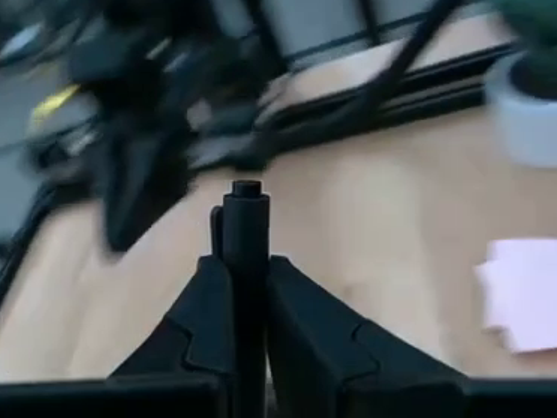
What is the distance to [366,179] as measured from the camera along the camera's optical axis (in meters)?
0.545

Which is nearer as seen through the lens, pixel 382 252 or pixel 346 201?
pixel 382 252

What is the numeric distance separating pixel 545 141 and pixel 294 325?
44.6cm

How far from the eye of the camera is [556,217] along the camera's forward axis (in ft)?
1.453

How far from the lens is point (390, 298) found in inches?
17.41

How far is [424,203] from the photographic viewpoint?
49.8 cm

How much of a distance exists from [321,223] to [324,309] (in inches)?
17.53

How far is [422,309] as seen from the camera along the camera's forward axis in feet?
1.398

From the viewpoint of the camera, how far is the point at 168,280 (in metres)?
0.544

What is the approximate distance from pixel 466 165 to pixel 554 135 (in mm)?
83

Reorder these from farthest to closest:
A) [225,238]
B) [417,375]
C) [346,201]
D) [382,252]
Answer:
[346,201], [382,252], [225,238], [417,375]

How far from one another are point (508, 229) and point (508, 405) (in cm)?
45.0

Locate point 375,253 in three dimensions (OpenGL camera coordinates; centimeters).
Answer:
(8.8, -4.2, -47.7)

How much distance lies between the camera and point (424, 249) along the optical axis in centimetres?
46.5

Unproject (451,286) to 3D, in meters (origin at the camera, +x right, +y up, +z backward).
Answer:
(0.141, -0.064, -0.432)

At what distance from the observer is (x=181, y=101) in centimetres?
33.0

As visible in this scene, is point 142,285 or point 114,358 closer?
point 114,358

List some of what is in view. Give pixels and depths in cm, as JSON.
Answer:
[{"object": "thin dark pen", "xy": [243, 222], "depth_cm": 9.9}]
